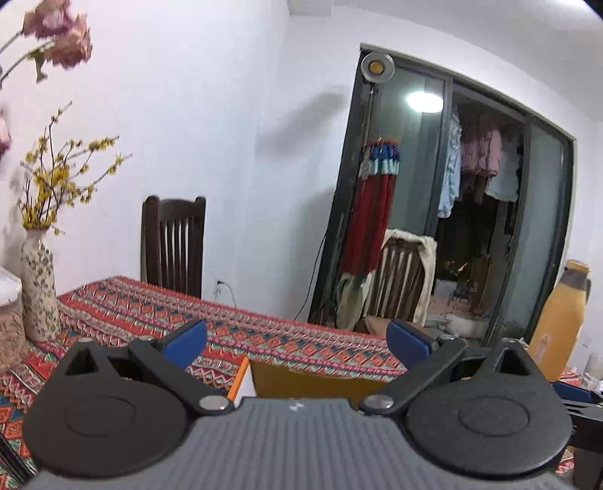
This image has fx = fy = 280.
Q: Distance of the spot at pixel x=364, y=32 from the lens, in feet? Digits only.
A: 5.5
Q: If you stretched a string from the spot at pixel x=355, y=71 straight to the spot at pixel x=498, y=55, how long would it be, in feet? Digits only.
A: 4.9
Q: Distance of the spot at pixel x=355, y=96 from the lens, in feet? Digits only.
A: 5.8
